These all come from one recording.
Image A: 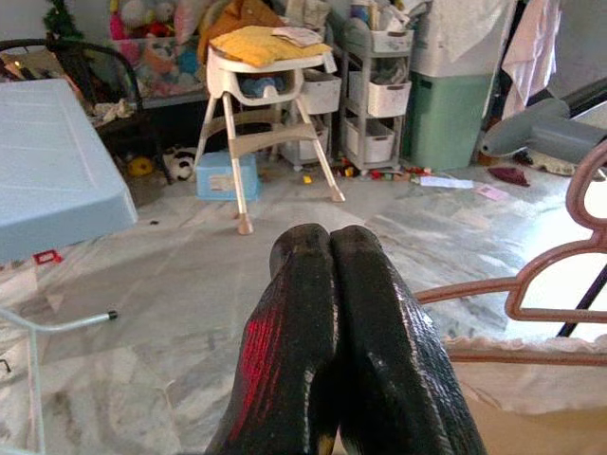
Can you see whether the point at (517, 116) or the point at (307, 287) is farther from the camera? the point at (517, 116)
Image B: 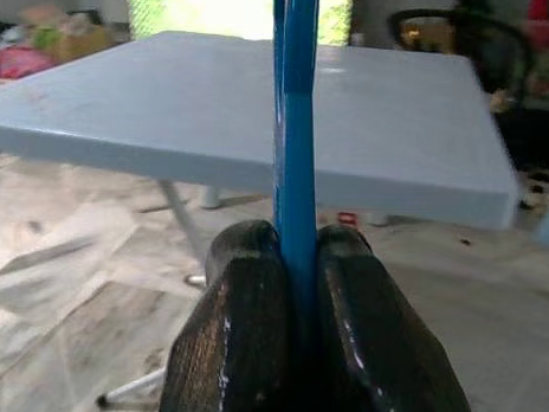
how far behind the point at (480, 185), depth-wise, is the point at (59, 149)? 113 mm
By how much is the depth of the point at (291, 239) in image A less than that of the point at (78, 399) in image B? 965 mm
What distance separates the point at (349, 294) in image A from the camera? 68 mm
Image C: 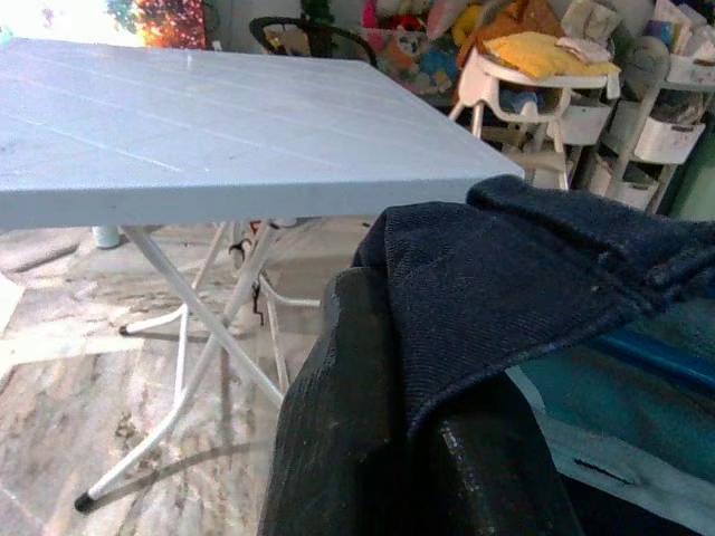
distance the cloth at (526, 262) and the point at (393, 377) 27 mm
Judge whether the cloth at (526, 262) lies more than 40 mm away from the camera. yes
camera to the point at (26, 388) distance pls 1076 mm
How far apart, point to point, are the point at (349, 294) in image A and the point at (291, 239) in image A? 24 mm
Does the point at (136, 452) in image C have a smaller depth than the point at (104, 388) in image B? yes
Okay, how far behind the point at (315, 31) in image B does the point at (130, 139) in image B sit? 481 mm
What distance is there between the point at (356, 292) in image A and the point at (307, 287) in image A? 9 mm
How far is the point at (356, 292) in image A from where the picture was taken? 68 mm
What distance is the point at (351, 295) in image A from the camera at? 68 mm
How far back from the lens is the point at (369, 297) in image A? 67 mm
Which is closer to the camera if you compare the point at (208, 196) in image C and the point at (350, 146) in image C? the point at (208, 196) in image C
